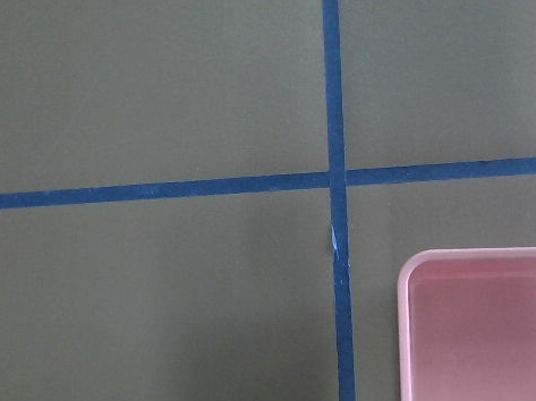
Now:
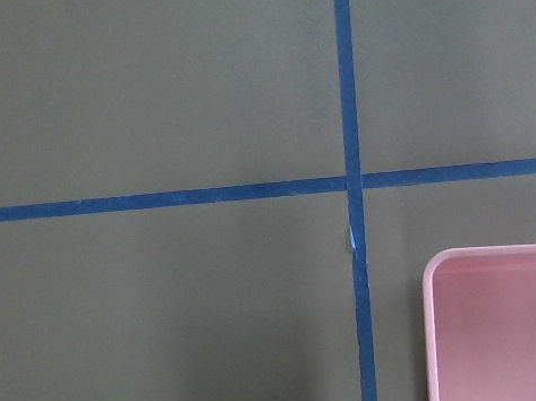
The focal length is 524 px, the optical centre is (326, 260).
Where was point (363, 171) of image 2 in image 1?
[347, 167]
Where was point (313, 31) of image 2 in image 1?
[299, 17]
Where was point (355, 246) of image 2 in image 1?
[336, 247]
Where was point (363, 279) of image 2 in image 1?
[344, 282]
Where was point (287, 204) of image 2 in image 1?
[265, 200]
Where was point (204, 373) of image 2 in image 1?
[172, 378]
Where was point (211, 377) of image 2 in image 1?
[179, 384]
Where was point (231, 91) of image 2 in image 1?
[210, 79]
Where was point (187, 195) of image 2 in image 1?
[160, 188]
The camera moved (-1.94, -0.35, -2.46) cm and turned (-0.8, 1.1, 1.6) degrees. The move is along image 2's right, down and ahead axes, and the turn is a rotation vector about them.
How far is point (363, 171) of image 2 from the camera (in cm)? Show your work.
Same point in image 1: (347, 167)
Lens distortion: small
Corrected for the turn = (347, 167) rotated by (0.8, -1.1, -1.6) degrees = (334, 159)
Disparity in x = 334 − 363 = -29 px
Pixels from centre = 334 − 326 = 8 px
Depth = (focal length × move right − pixels from centre × move ahead) ÷ disparity = (524 × (-1.94) − 8 × (-2.46)) ÷ (-29) = (-1016.56 − (-19.68)) ÷ (-29) = -996.88 ÷ (-29) = 34.4 cm
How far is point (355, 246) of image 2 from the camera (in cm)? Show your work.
Same point in image 1: (336, 247)
Lens distortion: small
Corrected for the turn = (336, 247) rotated by (0.8, -1.1, -1.6) degrees = (325, 240)
Disparity in x = 325 − 355 = -30 px
Pixels from centre = 325 − 326 = -1 px
Depth = (focal length × move right − pixels from centre × move ahead) ÷ disparity = (524 × (-1.94) − (-1) × (-2.46)) ÷ (-30) = (-1016.56 − 2.46) ÷ (-30) = -1019.02 ÷ (-30) = 34.0 cm
